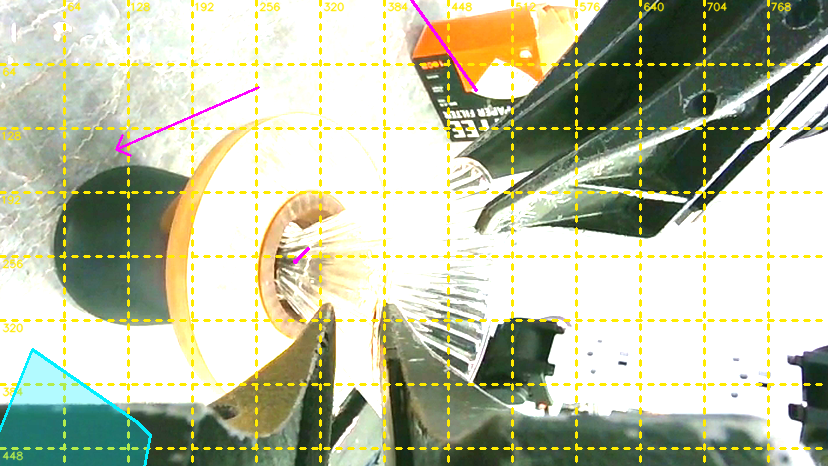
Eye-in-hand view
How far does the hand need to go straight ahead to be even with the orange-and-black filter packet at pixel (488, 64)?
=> 382 mm.
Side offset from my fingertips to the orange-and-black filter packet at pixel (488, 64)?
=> 126 mm right.
